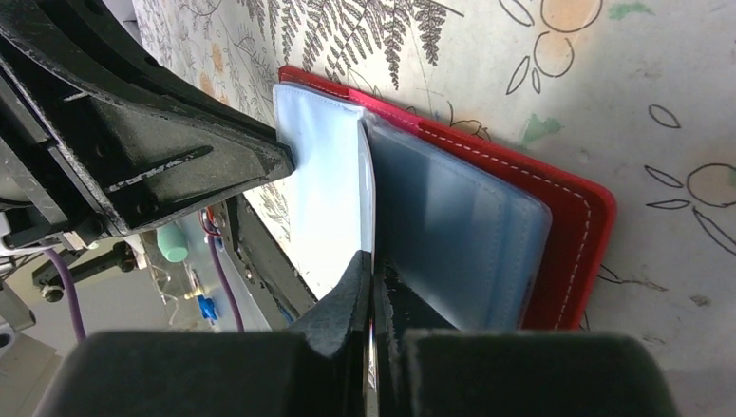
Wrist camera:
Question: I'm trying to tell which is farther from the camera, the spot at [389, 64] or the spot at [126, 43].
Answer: the spot at [126, 43]

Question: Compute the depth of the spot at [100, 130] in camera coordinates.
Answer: 176 millimetres

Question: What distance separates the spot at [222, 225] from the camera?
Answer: 399 millimetres

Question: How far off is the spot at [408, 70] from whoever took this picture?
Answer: 124 millimetres

